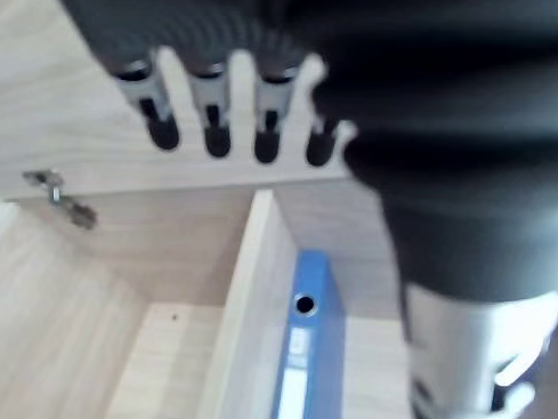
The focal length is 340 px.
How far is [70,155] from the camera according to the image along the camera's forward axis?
0.38m

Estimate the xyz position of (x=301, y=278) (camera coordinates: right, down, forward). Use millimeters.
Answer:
(27, 85, 425)

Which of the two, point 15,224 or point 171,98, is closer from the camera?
point 171,98

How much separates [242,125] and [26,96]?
0.22 m

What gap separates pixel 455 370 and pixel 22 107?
1.404 feet

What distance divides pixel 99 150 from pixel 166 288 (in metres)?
0.35

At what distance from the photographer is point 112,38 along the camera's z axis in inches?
2.90

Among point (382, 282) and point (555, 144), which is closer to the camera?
point (555, 144)

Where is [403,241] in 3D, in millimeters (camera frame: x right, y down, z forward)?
(23, 6, 64)

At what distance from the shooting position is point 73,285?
546mm

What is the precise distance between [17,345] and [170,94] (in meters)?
0.43

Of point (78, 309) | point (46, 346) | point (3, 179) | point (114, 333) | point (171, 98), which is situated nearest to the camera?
point (171, 98)

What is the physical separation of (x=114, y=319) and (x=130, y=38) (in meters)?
0.67

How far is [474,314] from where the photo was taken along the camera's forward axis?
2.56 inches

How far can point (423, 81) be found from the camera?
0.05 metres

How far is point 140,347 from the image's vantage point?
0.66 meters

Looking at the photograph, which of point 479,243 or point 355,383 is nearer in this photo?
point 479,243

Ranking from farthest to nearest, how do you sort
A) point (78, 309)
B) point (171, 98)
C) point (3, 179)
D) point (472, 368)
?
point (78, 309)
point (3, 179)
point (171, 98)
point (472, 368)

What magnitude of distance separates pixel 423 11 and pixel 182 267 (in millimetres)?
548

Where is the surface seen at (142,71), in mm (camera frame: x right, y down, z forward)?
(-36, -36, 90)

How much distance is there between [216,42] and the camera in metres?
0.07

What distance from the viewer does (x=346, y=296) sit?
52.7cm

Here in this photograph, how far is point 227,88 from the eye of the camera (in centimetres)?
11.0
